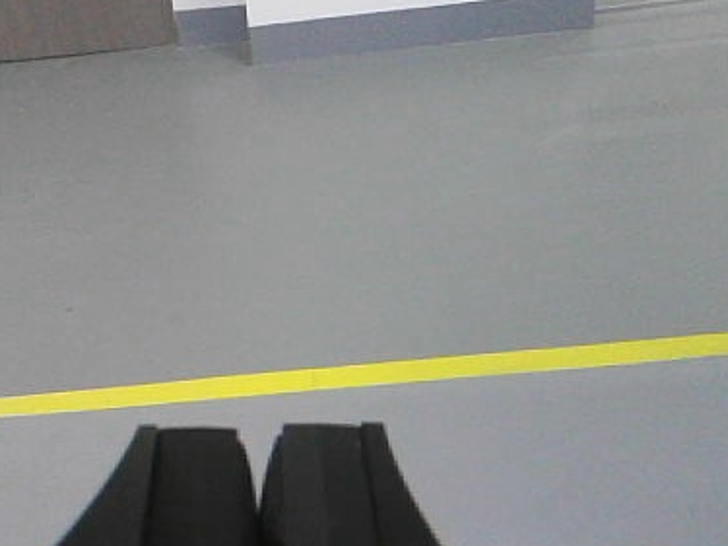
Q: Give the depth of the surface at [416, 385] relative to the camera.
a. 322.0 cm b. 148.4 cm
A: b.
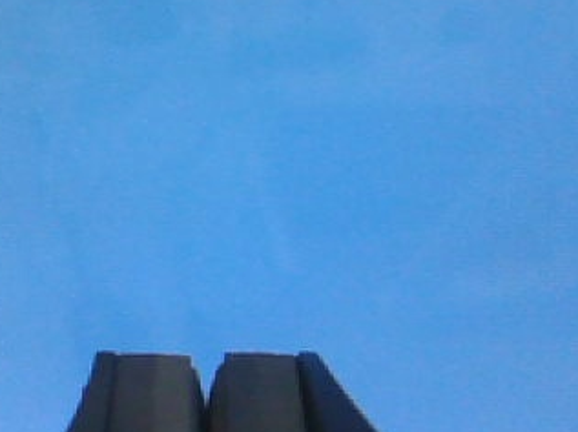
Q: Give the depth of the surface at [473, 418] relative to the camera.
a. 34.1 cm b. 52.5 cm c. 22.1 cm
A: b.
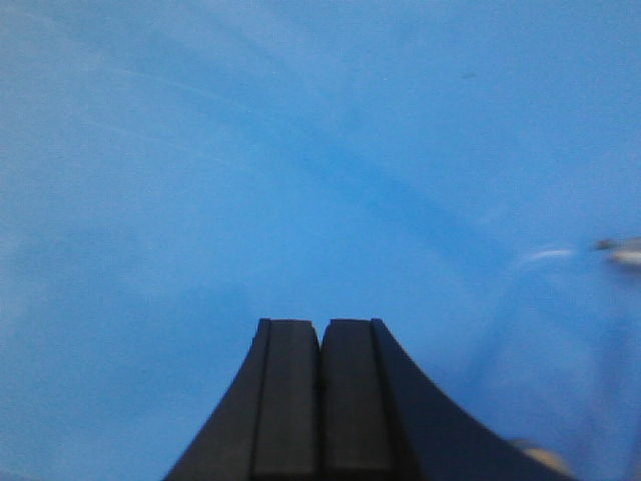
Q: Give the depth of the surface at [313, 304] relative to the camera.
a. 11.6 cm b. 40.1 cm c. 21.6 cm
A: c.
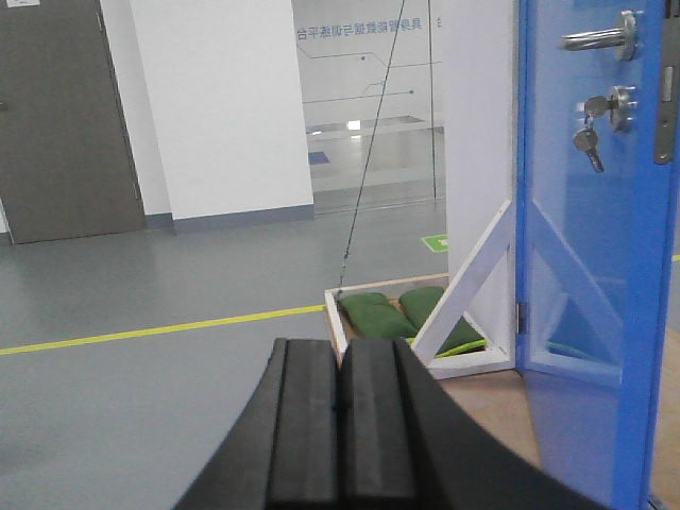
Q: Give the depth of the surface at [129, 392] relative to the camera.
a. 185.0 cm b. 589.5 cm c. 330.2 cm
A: a.
